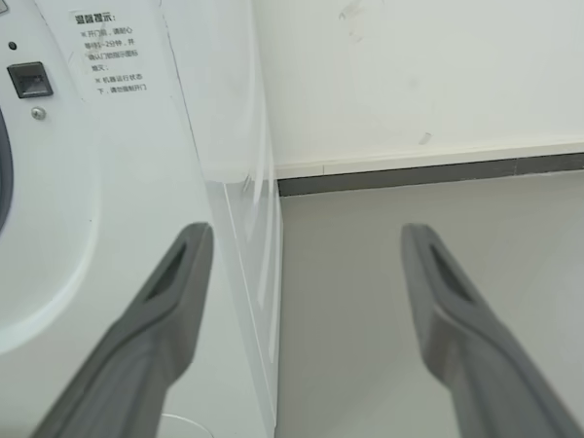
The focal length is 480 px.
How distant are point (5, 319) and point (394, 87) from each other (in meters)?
0.735

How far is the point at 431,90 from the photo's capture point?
2.951 feet

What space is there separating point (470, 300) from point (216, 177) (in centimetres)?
29.7

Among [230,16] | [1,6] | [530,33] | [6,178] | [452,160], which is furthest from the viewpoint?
[452,160]

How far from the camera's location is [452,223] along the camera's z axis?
2.973 feet

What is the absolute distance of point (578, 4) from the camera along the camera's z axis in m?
0.795

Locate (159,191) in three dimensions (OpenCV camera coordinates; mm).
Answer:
(-92, -20, 333)

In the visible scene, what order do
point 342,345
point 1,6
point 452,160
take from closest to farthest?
point 1,6, point 342,345, point 452,160

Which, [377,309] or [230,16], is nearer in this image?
[230,16]

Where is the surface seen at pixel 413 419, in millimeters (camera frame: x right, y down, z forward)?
(152, 253, 601)

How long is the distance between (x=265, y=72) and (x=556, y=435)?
89.0 centimetres

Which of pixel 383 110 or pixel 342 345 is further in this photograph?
pixel 383 110

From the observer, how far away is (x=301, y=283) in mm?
828

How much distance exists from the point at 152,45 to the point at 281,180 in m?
0.766

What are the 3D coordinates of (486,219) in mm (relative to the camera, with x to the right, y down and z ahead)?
(370, 0, 904)

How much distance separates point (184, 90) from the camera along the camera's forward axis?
0.299 meters

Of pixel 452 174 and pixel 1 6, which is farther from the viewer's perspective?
pixel 452 174

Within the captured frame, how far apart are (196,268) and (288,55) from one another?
83.8 cm

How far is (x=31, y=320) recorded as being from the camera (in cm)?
42.5

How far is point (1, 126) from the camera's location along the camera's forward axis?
32.8 centimetres

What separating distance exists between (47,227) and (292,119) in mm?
639

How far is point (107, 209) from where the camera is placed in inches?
13.48

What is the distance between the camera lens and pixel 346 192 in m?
1.043
